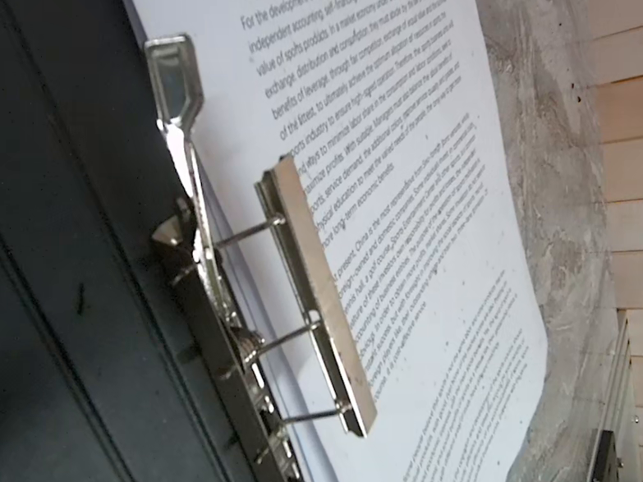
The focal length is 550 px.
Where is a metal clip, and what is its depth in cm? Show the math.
Pixel: (314, 296)
Edge pixels: (187, 317), (328, 264)
Apparent span = √((328 − 187)² + (317 − 264)²) = 151 px
True span ≈ 3.4 cm
Depth = focal length × true span / apparent span = 550 × 3.4 / 151 = 12.4 cm
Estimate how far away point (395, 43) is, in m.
0.212
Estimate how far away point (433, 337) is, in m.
0.233
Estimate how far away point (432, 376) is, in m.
0.230
